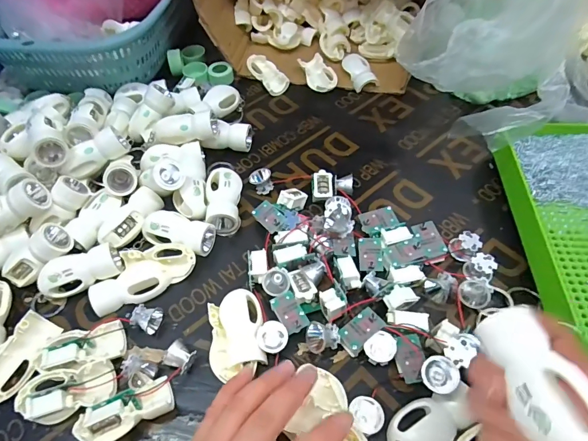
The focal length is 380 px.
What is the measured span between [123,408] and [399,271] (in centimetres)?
23.0

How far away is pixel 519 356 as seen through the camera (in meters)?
0.186

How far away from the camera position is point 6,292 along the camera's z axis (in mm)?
315

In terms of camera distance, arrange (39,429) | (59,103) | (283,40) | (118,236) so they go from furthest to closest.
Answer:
(283,40), (59,103), (118,236), (39,429)

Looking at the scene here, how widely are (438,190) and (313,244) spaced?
0.150 metres

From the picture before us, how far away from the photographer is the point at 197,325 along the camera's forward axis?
31.6cm

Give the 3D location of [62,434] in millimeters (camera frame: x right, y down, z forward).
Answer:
(-166, 153, 265)

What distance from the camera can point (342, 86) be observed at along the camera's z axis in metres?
0.493

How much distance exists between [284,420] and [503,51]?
366 mm

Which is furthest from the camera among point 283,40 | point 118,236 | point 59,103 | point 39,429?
point 283,40

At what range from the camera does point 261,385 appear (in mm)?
232

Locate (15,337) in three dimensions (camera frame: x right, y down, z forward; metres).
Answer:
(-0.217, 0.091, 0.287)

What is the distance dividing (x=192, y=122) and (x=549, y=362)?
0.341m

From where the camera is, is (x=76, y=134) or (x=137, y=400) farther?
(x=76, y=134)

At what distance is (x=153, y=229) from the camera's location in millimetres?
338

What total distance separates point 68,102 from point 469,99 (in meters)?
0.465

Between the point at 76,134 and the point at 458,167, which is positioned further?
the point at 458,167

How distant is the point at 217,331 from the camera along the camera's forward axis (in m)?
0.298

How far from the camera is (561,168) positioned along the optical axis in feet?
1.219

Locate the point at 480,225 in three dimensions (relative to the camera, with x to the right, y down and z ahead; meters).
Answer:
(0.173, 0.005, 0.369)

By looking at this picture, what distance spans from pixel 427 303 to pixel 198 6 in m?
0.405

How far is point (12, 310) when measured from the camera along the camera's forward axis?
0.313m

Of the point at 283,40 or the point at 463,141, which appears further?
the point at 283,40
